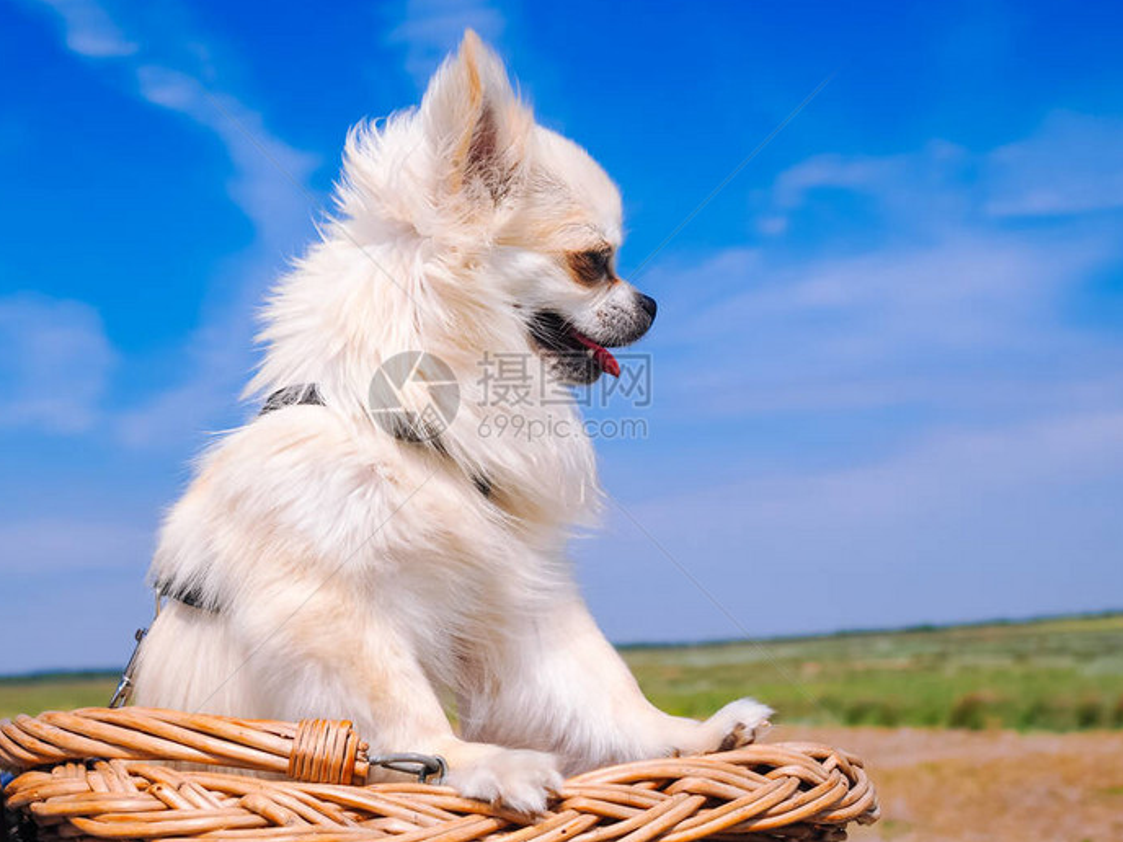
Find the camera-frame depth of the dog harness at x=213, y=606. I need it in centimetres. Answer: 49.4cm
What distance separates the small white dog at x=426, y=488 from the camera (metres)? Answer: 0.490m
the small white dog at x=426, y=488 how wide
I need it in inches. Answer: 6.6in
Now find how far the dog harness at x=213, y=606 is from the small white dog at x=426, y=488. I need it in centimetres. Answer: 10.1cm
